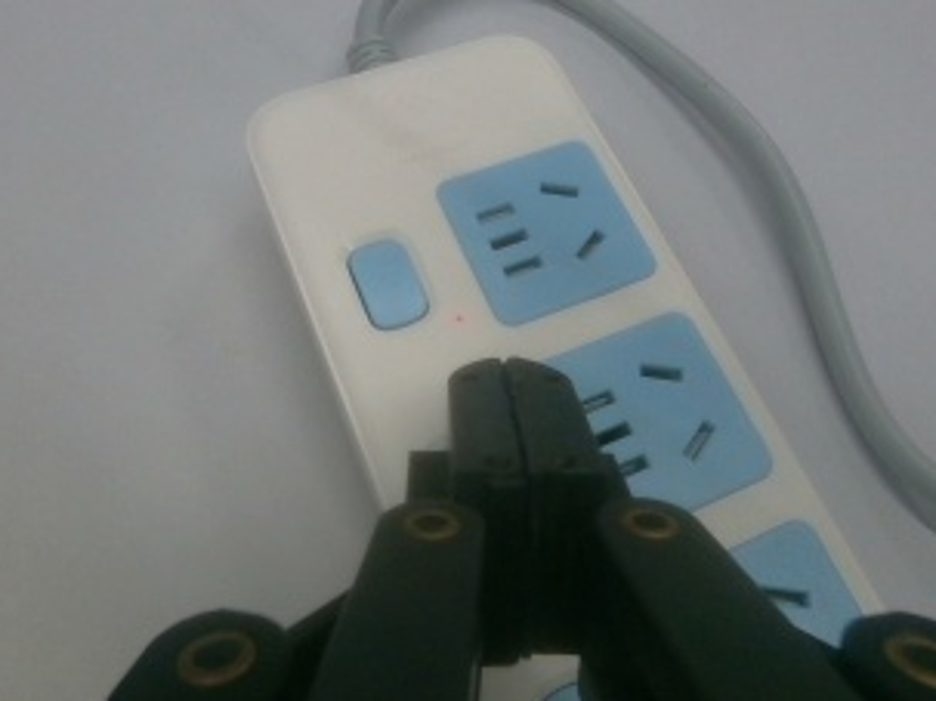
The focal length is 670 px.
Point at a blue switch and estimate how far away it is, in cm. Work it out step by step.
Position in the image: (384, 270)
Edges: (362, 295), (416, 272)
Apparent size = √((416 - 362)² + (295 - 272)²) = 59 px
True size ≈ 1.1 cm
Depth = focal length · true size / apparent size = 670 · 1.1 / 59 = 12.5 cm
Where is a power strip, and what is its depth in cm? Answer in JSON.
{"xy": [474, 245], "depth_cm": 12.9}
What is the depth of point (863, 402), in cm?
14.8
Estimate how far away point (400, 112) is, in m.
0.14
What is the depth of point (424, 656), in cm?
5.3
